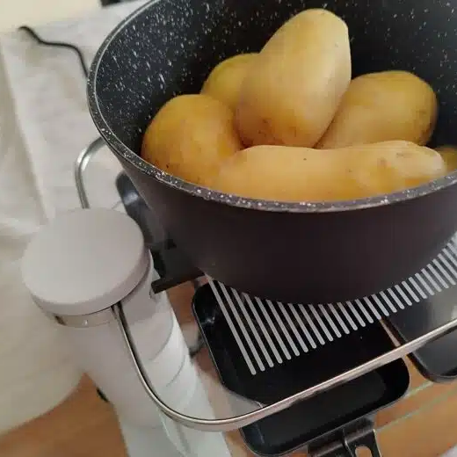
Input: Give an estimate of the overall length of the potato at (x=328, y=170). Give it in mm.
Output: 95 millimeters
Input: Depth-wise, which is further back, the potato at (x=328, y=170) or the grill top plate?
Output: The grill top plate
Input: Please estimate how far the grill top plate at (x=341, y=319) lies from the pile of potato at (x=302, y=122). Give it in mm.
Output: 94 millimeters
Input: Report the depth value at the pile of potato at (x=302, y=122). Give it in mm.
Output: 359 millimeters
